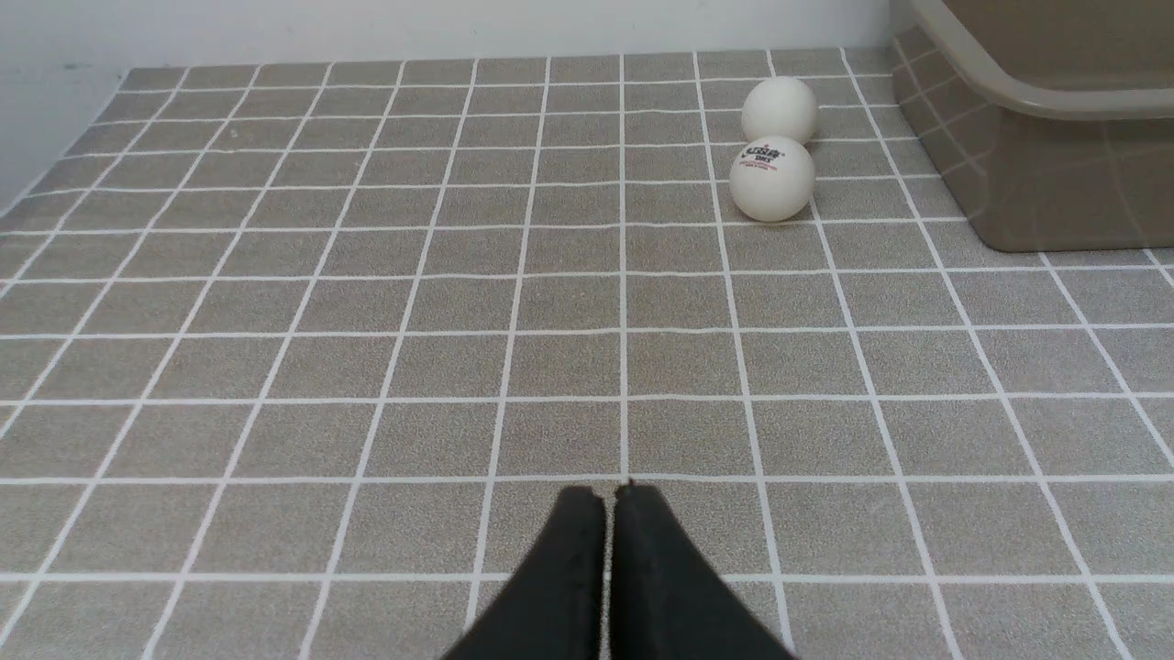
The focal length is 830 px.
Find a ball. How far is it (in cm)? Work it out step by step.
Location: (772, 172)
Edges: (772, 136), (772, 222)
Size in pixels = 222 - 136 = 86 px
Actual size: about 4.2 cm
Depth = focal length * actual size / size in pixels = 830 * 4.2 / 86 = 40.5 cm
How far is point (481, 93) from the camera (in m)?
0.52
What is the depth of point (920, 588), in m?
0.26
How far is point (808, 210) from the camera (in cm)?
42.1
